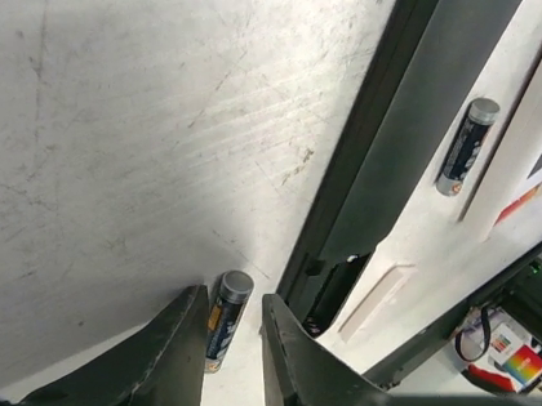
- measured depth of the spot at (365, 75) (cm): 13.4
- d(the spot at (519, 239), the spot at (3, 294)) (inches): 16.8
